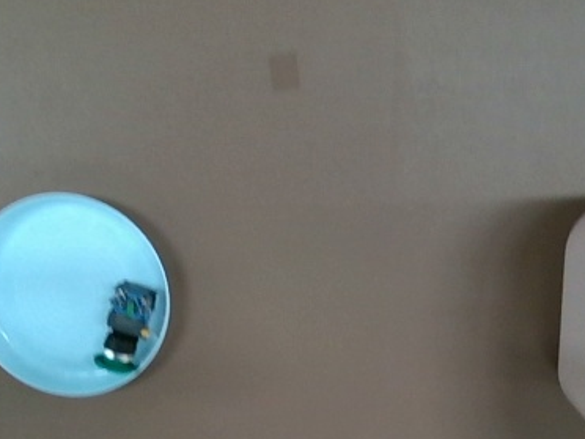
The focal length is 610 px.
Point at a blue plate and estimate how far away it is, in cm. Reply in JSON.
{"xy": [46, 265], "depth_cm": 55.4}
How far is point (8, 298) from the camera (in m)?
0.56
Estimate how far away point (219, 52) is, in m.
0.51
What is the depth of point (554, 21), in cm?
49.9
